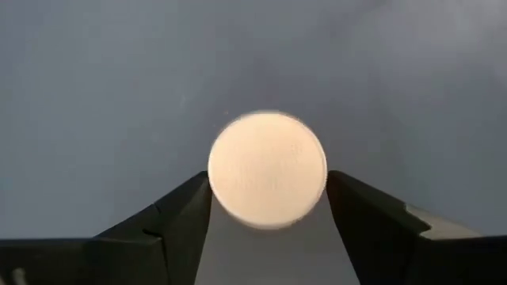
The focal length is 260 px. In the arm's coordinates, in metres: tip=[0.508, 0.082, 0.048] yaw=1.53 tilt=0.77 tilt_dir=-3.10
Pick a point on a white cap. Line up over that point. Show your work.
White cap: pixel (268, 169)
Where the gripper would land: (277, 186)
Gap right in the picture ≈ -0.003 m
Gap up in the picture ≈ 0.003 m
Picture right, in the arm's axes = (cos(yaw), sin(yaw)) = (cos(1.53), sin(1.53)) = (0.041, 0.999)
Picture up, in the arm's axes = (-sin(yaw), cos(yaw)) = (-0.999, 0.041)
Move = gap right × picture right + gap up × picture up = -0.003 × (0.041, 0.999) + 0.003 × (-0.999, 0.041) = (-0.003, -0.003) m
New position = tip + move = (0.508, 0.082) + (-0.003, -0.003) = (0.505, 0.079) m
Length of the move = √((-0.003)² + (-0.003)²) = 0.004 m
Already lined up (within 0.02 m)? 0.004 < 0.02, so yes
